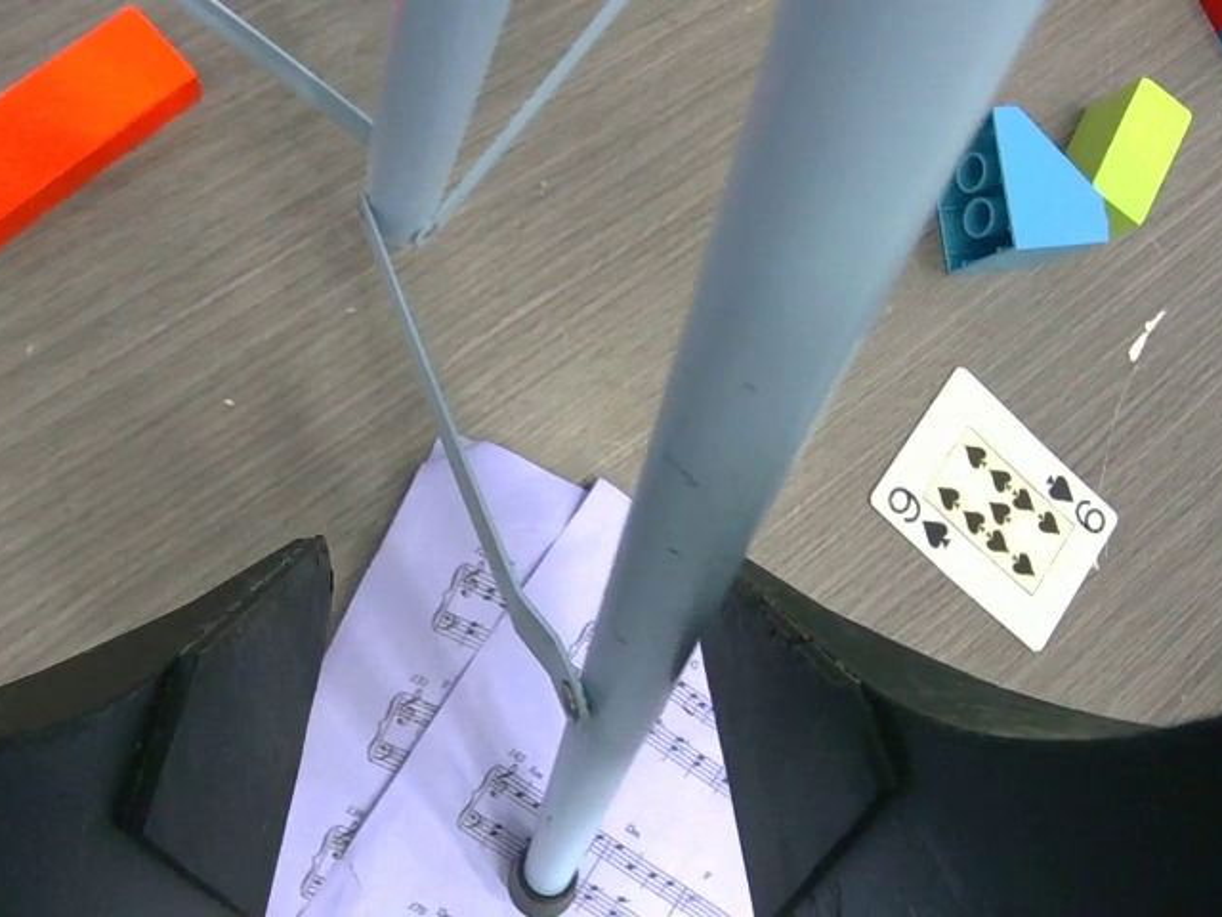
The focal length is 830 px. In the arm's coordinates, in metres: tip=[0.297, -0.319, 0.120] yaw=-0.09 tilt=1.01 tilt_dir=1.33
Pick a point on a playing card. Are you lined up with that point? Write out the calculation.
Playing card: pixel (1005, 520)
Going straight down, the gripper lands at: (437, 561)
Error right in the image: about 0.205 m
Error up in the image: about 0.013 m
Image right, in the arm's axes = (cos(yaw), sin(yaw)) = (cos(-0.09), sin(-0.09)) = (0.996, -0.090)
Image up, in the arm's axes = (-sin(yaw), cos(yaw)) = (0.090, 0.996)
Move = error right * image right + error up * image up = 0.205 * (0.996, -0.090) + 0.013 * (0.090, 0.996) = (0.205, -0.006) m
Goal = tip + move = (0.297, -0.319) + (0.205, -0.006) = (0.502, -0.325) m
Distance to move = sqrt(0.205^2 + (-0.006)^2) = 0.205 m
Lined up (within 0.02 m)? 0.205 >= 0.02, so no
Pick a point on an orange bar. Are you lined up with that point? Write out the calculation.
Orange bar: pixel (100, 96)
Going straight down, the gripper lands at: (437, 561)
Error right in the image: about -0.096 m
Error up in the image: about 0.125 m
Image right, in the arm's axes = (cos(yaw), sin(yaw)) = (cos(-0.09), sin(-0.09)) = (0.996, -0.090)
Image up, in the arm's axes = (-sin(yaw), cos(yaw)) = (0.090, 0.996)
Move = error right * image right + error up * image up = -0.096 * (0.996, -0.090) + 0.125 * (0.090, 0.996) = (-0.084, 0.133) m
Goal = tip + move = (0.297, -0.319) + (-0.084, 0.133) = (0.213, -0.186) m
Distance to move = sqrt((-0.084)^2 + 0.133^2) = 0.157 m
Lined up (within 0.02 m)? 0.157 >= 0.02, so no
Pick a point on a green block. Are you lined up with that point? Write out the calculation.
Green block: pixel (1135, 123)
Going straight down, the gripper lands at: (437, 561)
Error right in the image: about 0.241 m
Error up in the image: about 0.152 m
Image right, in the arm's axes = (cos(yaw), sin(yaw)) = (cos(-0.09), sin(-0.09)) = (0.996, -0.090)
Image up, in the arm's axes = (-sin(yaw), cos(yaw)) = (0.090, 0.996)
Move = error right * image right + error up * image up = 0.241 * (0.996, -0.090) + 0.152 * (0.090, 0.996) = (0.254, 0.130) m
Goal = tip + move = (0.297, -0.319) + (0.254, 0.130) = (0.551, -0.189) m
Distance to move = sqrt(0.254^2 + 0.130^2) = 0.285 m
Lined up (within 0.02 m)? 0.285 >= 0.02, so no
